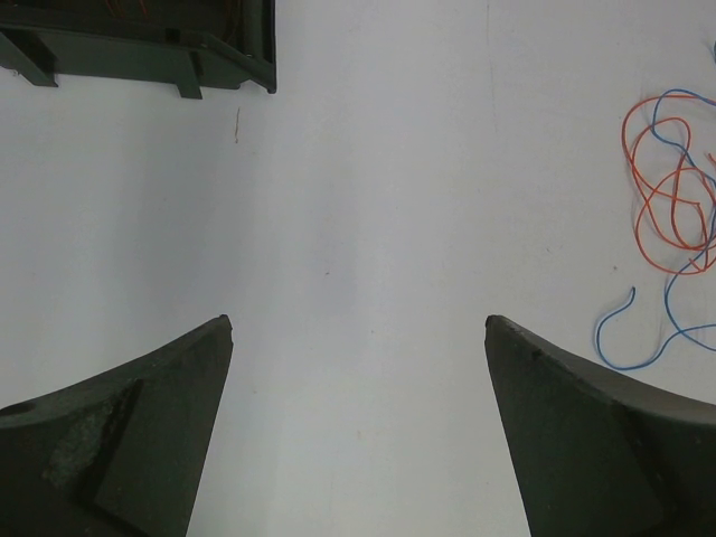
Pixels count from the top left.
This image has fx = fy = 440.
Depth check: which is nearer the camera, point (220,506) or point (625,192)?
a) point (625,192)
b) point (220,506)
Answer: b)
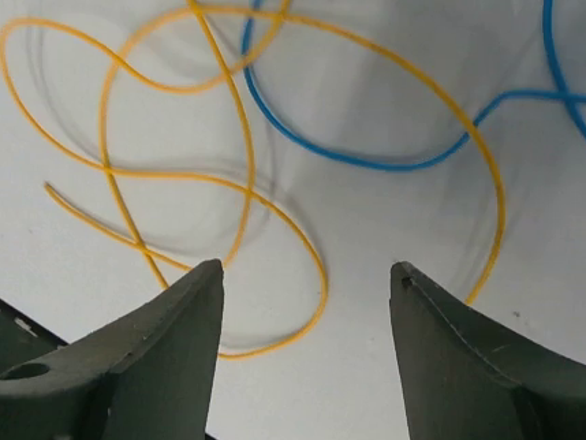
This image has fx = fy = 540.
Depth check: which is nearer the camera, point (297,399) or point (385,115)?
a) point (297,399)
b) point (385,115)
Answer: b)
